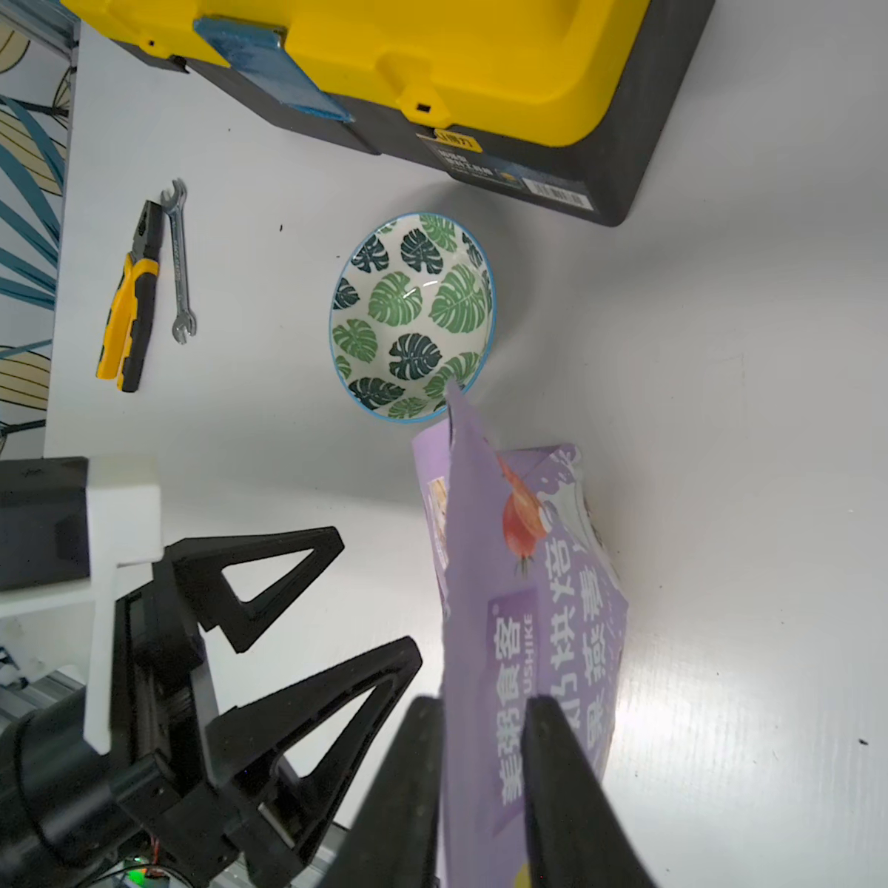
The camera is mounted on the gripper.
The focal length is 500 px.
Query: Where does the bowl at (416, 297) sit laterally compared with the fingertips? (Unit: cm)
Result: 5.0 cm to the left
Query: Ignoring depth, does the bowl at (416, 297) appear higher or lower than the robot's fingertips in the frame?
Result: higher
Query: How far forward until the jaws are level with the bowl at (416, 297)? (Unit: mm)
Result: ~301 mm
